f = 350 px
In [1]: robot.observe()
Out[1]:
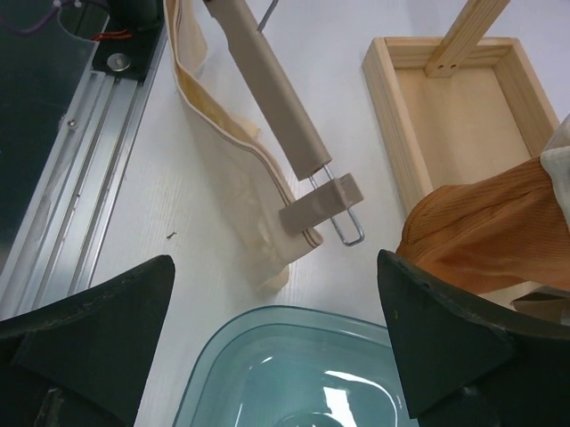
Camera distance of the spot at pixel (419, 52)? 51.0cm
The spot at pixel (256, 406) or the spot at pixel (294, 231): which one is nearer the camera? the spot at pixel (294, 231)
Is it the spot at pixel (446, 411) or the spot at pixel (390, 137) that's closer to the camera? the spot at pixel (446, 411)
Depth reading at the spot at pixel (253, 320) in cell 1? 30.9cm
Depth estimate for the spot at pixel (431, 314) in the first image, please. 9.3cm
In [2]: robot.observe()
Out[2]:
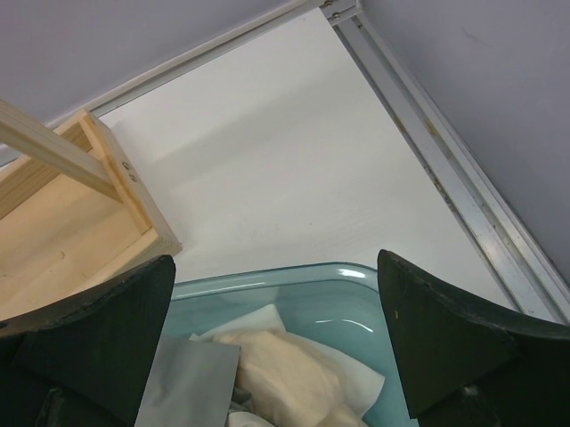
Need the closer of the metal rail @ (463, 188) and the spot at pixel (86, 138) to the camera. the metal rail @ (463, 188)
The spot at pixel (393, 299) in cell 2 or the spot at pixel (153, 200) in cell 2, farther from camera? the spot at pixel (153, 200) in cell 2
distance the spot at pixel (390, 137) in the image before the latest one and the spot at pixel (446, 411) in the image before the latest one 42.7cm
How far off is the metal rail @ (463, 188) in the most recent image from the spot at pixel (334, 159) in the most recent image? 14.5cm
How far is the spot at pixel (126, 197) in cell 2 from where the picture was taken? 39.8cm
